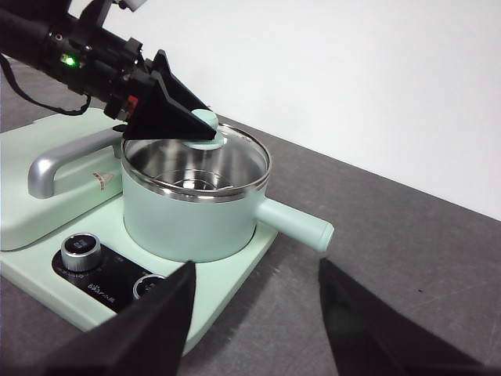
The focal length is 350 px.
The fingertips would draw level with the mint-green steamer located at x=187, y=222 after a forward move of 19.4 cm.
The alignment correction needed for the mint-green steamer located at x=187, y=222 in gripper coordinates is 6.6 cm to the left and 8.0 cm down.
